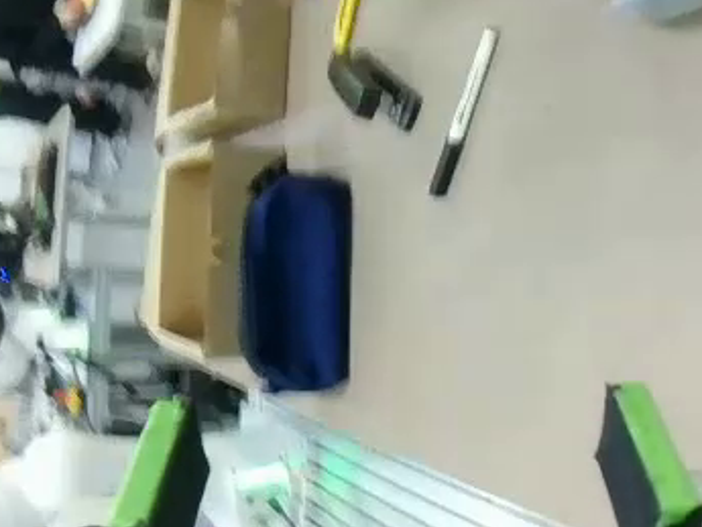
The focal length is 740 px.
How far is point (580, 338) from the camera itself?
44.6cm

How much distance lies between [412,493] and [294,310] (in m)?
0.298

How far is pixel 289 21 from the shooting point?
0.820 meters

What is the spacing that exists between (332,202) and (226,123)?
22.9 centimetres

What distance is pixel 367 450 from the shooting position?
909mm

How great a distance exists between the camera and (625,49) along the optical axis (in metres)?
0.417

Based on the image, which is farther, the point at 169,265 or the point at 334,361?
the point at 169,265

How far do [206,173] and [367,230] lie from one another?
35.7 cm

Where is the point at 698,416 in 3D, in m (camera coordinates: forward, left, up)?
(0.367, -0.191, -0.087)

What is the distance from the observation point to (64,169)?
2238 mm

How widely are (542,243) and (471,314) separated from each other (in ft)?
0.286

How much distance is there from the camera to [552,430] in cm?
46.1

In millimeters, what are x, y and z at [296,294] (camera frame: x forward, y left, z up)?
(675, 51, -28)

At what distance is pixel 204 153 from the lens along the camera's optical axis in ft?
2.605

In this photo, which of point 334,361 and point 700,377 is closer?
point 700,377

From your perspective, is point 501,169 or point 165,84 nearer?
point 501,169

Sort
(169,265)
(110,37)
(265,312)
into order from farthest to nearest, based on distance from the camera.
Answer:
(110,37), (169,265), (265,312)

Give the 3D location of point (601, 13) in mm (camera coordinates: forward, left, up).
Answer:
(433, -162, 160)

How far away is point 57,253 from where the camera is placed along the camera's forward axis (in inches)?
88.32

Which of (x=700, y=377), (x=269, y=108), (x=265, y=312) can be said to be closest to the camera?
(x=700, y=377)

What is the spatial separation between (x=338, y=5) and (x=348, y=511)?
2.080ft

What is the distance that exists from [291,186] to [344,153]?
75 millimetres

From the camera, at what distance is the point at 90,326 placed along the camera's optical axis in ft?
7.879
